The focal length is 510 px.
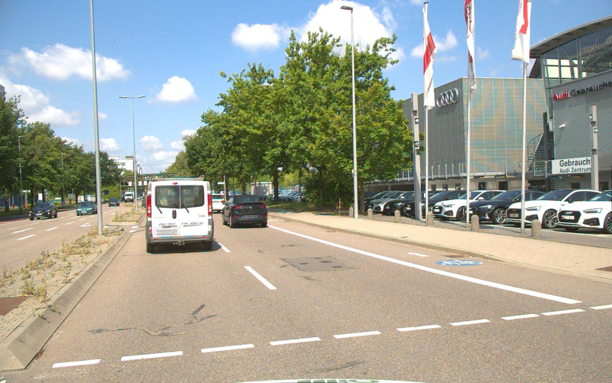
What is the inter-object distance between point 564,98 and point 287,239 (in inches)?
1153

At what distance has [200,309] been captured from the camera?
7112 mm

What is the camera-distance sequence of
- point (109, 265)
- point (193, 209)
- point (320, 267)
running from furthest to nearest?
point (193, 209) → point (109, 265) → point (320, 267)

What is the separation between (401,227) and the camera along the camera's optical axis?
19553 millimetres

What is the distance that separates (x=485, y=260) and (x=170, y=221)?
26.3 feet

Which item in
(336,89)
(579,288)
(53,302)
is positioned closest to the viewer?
(53,302)

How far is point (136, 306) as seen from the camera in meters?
7.27

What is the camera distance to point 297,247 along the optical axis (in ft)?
50.5

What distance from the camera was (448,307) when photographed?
6.96 m

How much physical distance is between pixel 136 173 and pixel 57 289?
138ft

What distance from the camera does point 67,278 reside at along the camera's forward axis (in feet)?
29.2

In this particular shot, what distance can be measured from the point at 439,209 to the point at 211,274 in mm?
16025

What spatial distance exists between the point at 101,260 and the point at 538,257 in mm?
9773

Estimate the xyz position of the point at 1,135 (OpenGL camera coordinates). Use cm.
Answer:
(-3673, 600, -6114)

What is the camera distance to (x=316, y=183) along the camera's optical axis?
3837 centimetres

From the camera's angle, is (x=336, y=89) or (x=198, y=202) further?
(x=336, y=89)

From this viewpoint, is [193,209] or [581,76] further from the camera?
[581,76]

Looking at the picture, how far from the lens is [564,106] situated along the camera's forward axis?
38324mm

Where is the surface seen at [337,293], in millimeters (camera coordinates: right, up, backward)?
(405, -1557, -7992)

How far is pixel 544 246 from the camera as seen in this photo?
12.4 metres

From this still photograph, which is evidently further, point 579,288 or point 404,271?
point 404,271

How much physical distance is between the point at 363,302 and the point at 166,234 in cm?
792

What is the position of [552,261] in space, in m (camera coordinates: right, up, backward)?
(4.96, -1.43, -10.56)
